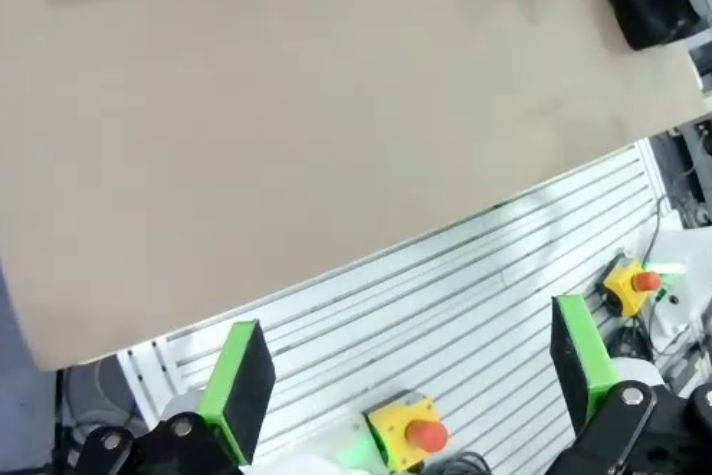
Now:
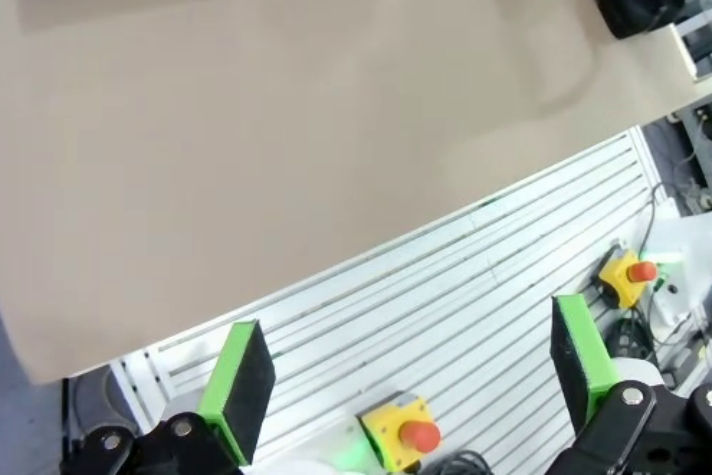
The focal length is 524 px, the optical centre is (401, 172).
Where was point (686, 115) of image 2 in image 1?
[688, 130]
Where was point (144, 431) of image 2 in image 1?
[147, 425]
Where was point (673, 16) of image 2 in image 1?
[690, 31]
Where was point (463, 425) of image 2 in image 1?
[469, 425]
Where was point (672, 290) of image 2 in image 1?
[673, 300]
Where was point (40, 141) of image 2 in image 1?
[62, 119]
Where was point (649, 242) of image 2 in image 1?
[653, 252]
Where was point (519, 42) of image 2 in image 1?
[541, 48]
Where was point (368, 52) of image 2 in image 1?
[396, 48]
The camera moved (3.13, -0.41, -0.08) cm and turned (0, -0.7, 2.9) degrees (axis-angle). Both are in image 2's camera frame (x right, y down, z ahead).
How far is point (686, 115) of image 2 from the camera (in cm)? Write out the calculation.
In image 1: (688, 130)
Lens distortion: too large to triangulate
Depth by eye: about 250.1 cm
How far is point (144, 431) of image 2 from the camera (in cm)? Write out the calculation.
In image 1: (147, 425)
Lens distortion: too large to triangulate
Depth by eye: about 48.2 cm
